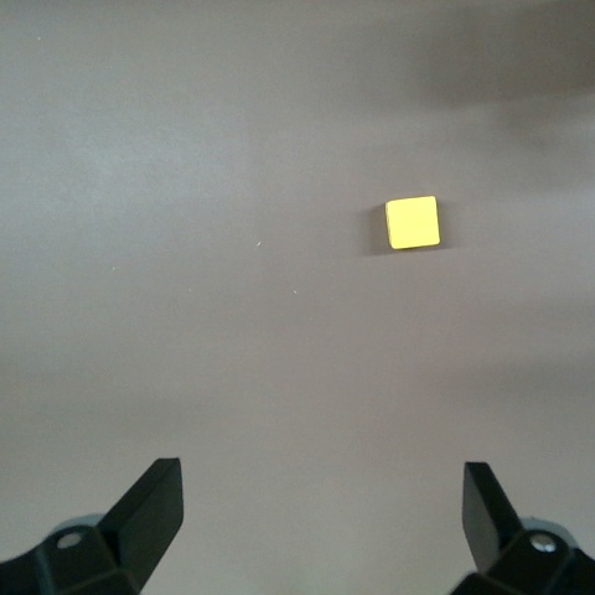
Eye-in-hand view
Does the yellow block at [412, 217] appear on the right-hand side relative to the gripper?
[a] No
[b] Yes
[b]

What is the remaining forward travel for the fingers to reach the yellow block at [412, 217]?
[a] 0.34 m
[b] 0.69 m
[c] 1.39 m
[a]

